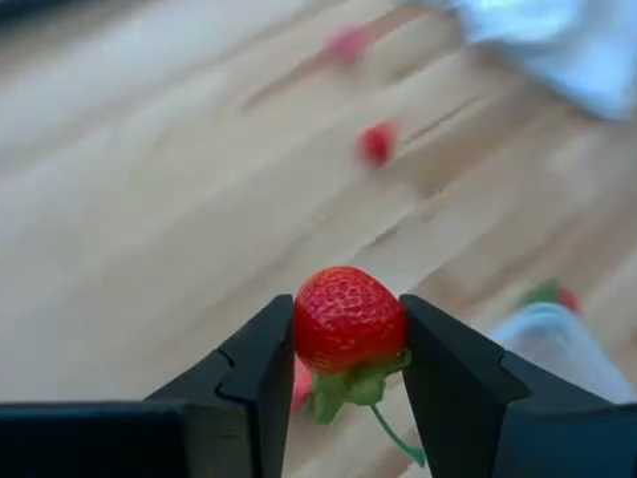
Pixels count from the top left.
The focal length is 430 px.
The real-world distance between point (x=580, y=363) and point (x=329, y=279) is approximately 12 inches.
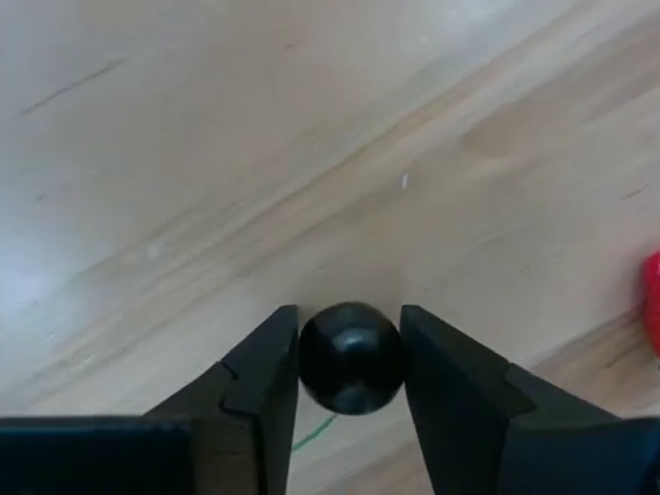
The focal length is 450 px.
The real-world distance between point (x=167, y=22) and point (x=528, y=216) is approximately 3 inches.
